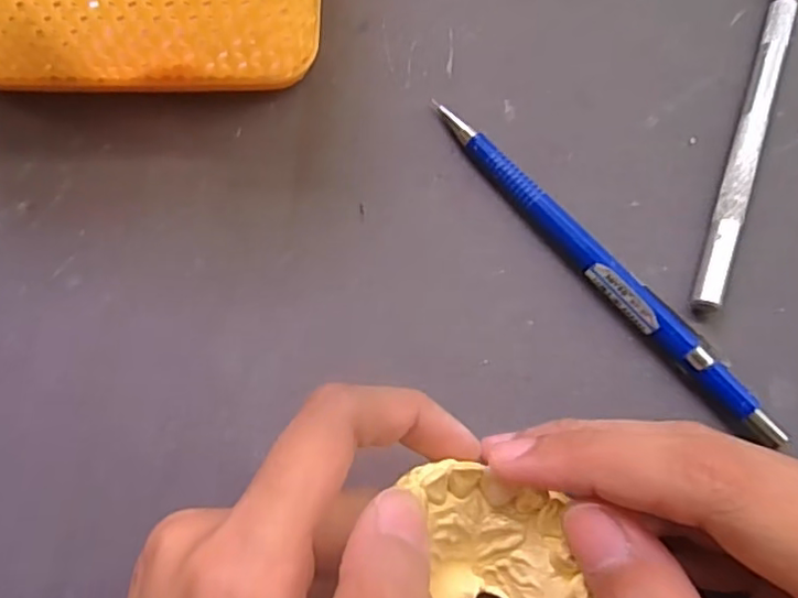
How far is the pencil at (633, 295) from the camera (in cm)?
19.3
